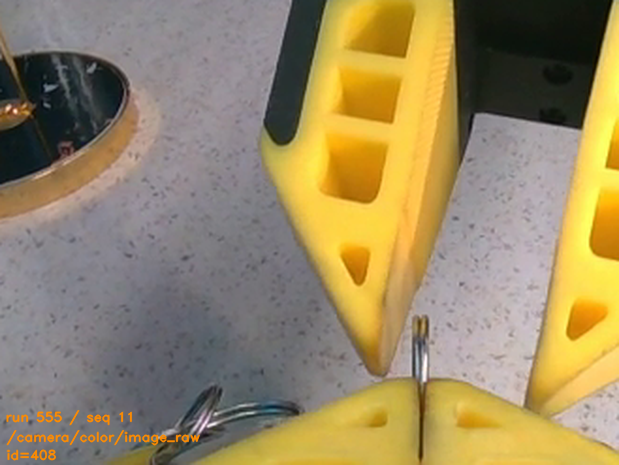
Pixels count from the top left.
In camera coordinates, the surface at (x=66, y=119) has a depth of 18.5 in.
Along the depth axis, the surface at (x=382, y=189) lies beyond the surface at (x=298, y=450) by 1.4 in.
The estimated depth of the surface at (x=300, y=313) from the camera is 14.2 in.
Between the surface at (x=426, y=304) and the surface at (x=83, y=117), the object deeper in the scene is the surface at (x=83, y=117).
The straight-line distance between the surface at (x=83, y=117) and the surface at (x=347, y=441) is 16.8 in.
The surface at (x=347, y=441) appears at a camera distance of 3.1 in.
